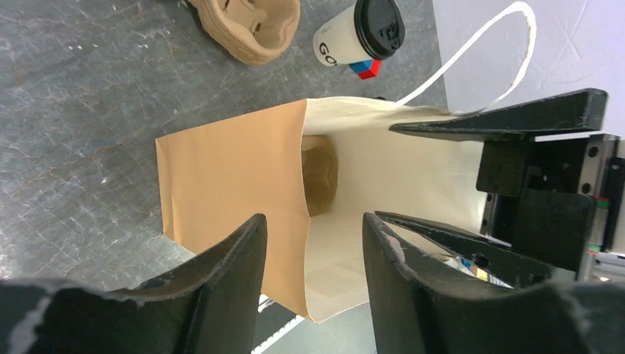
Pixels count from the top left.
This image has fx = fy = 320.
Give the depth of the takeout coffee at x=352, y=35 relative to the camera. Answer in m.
0.425 m.

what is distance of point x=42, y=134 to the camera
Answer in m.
0.294 m.

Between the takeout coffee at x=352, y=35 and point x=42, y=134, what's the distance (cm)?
36.3 cm.

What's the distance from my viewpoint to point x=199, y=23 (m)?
0.384 m.

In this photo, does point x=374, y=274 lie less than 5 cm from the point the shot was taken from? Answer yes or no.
No.

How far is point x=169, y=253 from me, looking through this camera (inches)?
14.6 in.

